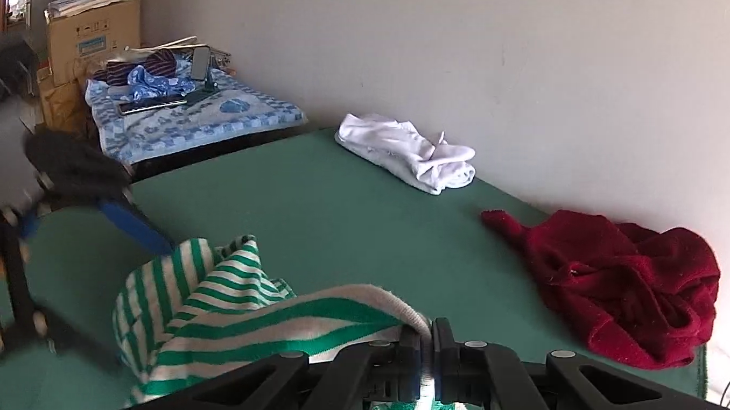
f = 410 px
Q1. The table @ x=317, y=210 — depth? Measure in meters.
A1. 0.549 m

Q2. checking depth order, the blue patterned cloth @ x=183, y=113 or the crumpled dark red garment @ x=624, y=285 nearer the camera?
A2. the crumpled dark red garment

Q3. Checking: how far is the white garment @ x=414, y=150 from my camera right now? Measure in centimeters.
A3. 69.0 cm

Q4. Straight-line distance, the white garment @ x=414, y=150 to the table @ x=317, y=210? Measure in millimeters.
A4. 220 mm

